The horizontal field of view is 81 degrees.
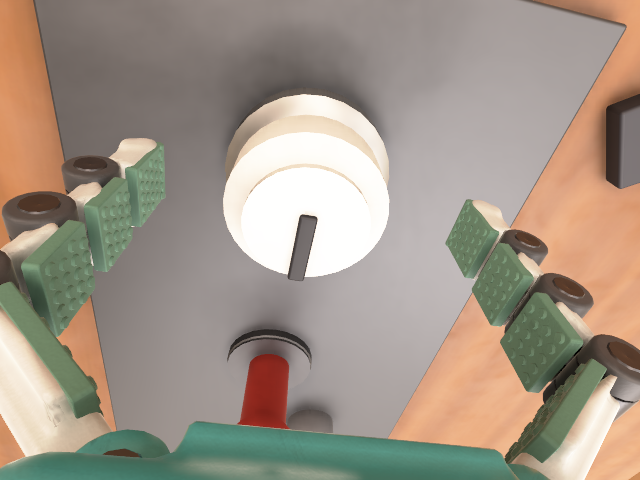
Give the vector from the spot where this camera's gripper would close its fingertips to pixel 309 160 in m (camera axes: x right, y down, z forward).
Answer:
(-0.003, -0.015, 0.002)

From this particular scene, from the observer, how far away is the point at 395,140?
0.674 feet

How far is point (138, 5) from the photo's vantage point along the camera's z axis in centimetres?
16.8

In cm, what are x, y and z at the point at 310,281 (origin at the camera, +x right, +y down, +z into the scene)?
(-0.7, 2.9, 26.2)

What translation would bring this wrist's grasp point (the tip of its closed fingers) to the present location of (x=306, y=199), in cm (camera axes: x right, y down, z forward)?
(-0.4, 0.0, 0.6)

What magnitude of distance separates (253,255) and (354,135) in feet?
0.24

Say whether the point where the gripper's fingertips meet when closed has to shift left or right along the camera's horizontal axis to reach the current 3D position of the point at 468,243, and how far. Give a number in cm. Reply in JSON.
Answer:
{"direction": "right", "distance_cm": 5.8}

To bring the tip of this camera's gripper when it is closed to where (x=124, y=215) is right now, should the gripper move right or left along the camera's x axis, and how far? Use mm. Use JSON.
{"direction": "left", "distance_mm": 58}

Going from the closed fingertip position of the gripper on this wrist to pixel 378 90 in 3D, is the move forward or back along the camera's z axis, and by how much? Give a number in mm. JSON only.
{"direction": "forward", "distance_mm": 42}

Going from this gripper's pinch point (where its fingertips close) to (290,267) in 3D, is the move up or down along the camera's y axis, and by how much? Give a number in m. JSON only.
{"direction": "down", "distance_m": 0.030}

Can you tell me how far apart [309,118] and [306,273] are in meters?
0.07

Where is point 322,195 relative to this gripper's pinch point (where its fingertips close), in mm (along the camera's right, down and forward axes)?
(2, -1, 6)

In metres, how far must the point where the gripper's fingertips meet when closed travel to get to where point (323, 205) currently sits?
0.009

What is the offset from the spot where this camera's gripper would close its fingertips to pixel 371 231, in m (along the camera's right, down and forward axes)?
(0.025, 0.013, 0.023)

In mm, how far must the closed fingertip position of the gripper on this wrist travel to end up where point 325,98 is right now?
58

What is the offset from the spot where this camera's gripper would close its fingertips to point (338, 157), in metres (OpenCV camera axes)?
(0.009, -0.016, 0.004)

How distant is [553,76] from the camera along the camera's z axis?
0.19 meters

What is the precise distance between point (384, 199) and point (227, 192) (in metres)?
0.07

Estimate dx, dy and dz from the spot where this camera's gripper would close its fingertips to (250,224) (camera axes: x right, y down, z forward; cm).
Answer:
(-2.9, 1.0, 1.3)

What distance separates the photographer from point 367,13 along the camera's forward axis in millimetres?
171
